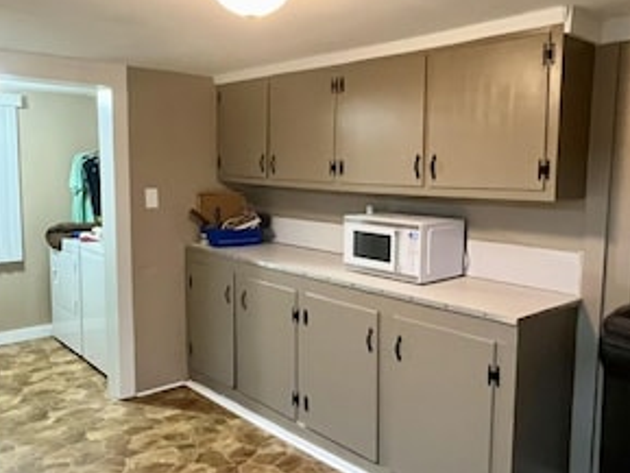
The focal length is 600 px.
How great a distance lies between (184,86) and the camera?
4.05m

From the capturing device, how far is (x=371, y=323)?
2855 mm

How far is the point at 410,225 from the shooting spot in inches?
114

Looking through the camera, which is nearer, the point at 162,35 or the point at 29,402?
the point at 162,35

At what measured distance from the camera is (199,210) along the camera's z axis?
13.6ft

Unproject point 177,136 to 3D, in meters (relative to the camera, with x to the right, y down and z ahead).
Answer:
(-0.92, -0.68, 4.04)

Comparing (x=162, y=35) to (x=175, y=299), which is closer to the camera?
(x=162, y=35)

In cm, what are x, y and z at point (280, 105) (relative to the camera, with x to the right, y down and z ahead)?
(-21, -82, 370)

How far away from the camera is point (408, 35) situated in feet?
9.62

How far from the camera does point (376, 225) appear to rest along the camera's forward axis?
3036mm

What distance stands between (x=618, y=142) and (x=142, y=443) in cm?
291

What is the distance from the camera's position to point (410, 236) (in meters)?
2.87

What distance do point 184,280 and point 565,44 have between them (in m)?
2.84

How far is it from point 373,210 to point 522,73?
129 centimetres

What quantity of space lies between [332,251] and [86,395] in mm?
1955

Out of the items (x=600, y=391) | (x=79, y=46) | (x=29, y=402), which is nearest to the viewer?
(x=600, y=391)

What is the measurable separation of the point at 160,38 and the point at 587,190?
2195 mm

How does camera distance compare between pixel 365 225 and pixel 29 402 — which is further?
pixel 29 402

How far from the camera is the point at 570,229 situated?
8.95 feet

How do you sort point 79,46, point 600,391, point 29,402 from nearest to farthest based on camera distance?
point 600,391
point 79,46
point 29,402

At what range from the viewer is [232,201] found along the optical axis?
424cm

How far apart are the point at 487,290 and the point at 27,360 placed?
3.82 meters

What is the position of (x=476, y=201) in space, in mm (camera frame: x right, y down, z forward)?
(849, -184, 3082)
